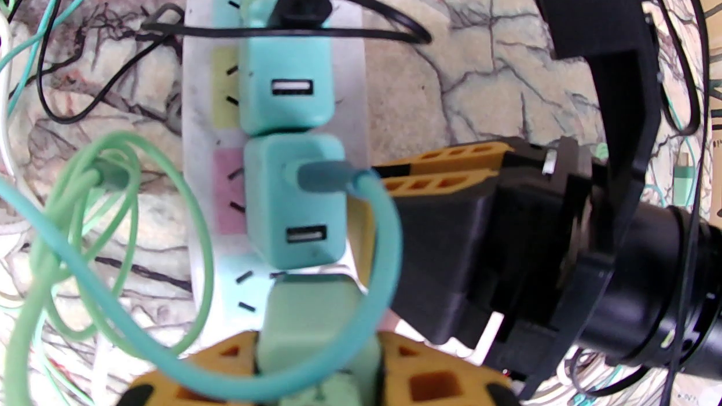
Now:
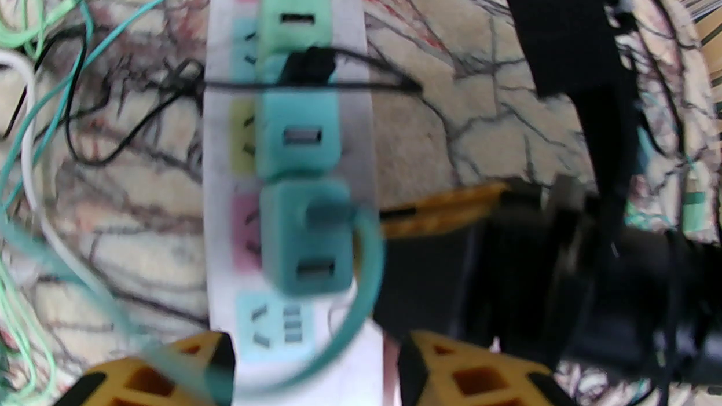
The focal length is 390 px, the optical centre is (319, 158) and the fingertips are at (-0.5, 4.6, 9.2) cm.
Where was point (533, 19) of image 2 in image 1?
out of view
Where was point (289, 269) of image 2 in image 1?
[277, 231]
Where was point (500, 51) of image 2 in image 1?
[498, 5]
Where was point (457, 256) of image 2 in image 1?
[463, 222]
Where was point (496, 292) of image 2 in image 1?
[500, 265]
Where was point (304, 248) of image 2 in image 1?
[294, 208]
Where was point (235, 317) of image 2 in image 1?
[219, 280]
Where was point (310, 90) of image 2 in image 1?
[300, 36]
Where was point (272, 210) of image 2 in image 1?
[259, 167]
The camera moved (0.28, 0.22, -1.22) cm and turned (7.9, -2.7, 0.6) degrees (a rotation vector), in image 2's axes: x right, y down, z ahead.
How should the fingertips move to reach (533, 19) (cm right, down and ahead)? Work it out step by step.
Same point in image 1: out of view, so can't triangulate
Estimated depth ≈ 9.4 cm
Right of the camera ≈ 6.3 cm
Down from the camera ≈ -4.1 cm
From the fingertips = (right, down, depth) - fingertips = (6.3, -4.1, 9.4) - (-0.5, 4.6, 9.2) = (6.8, -8.7, 0.2) cm
Is that point where the fingertips would close? no
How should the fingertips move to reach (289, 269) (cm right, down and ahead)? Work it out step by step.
Same point in image 1: (277, 231)
Lens distortion: small, but the shift is too small to rely on once the turn is undone
Estimated depth ≈ 11.7 cm
Right of the camera = (x - centre x) * depth / focal length = (289 - 319) * 11.7 / 390 = -0.9 cm
Down from the camera = (y - centre y) * depth / focal length = (269 - 158) * 11.7 / 390 = 3.3 cm
From the fingertips = (right, down, depth) - fingertips = (-0.9, 3.3, 11.7) - (-0.5, 4.6, 9.2) = (-0.4, -1.3, 2.5) cm
Is that point where the fingertips would close? no
